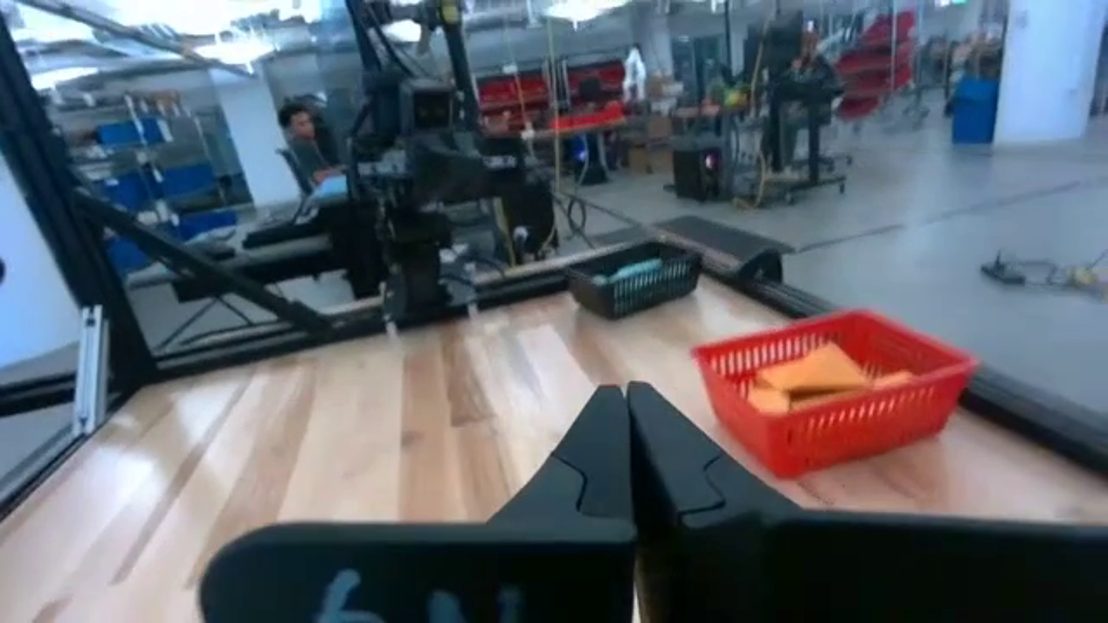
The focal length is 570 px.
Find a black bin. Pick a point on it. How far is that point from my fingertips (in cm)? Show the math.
Where the fingertips would meet: pixel (614, 411), depth ≈ 10.9 cm
Black bin: pixel (617, 296), depth ≈ 66.9 cm
Forward = object depth - fingertip depth = 66.9 - 10.9 = 56.0 cm
Right of the fingertips ≈ 5.7 cm
Down from the fingertips ≈ -4.0 cm
Total distance = √(forward² + right² + down²) = √(56.0² + 5.7² + (-4.0)²) = 56.4 cm
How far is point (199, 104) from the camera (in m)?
3.465
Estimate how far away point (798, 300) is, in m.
0.616
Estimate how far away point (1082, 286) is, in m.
2.372
